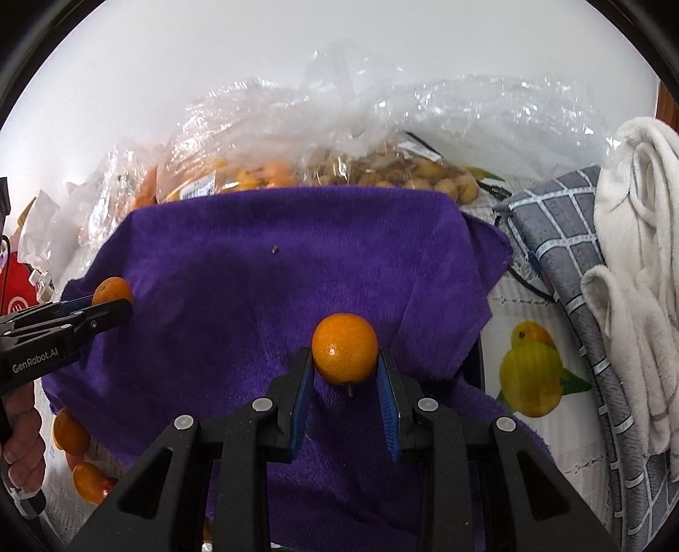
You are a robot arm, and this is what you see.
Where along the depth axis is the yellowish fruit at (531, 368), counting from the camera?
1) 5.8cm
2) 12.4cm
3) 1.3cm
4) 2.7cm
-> 2)
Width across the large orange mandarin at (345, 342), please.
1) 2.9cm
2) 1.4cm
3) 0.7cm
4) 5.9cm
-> 1)
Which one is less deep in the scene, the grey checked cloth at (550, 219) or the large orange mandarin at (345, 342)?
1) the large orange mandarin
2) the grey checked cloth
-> 1)
